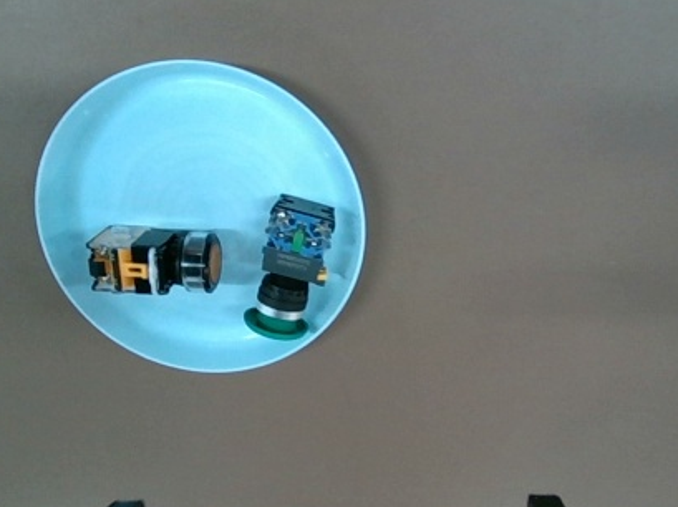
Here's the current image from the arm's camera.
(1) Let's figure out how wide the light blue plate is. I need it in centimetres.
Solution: 18.4
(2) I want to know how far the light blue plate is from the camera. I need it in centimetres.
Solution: 36.4
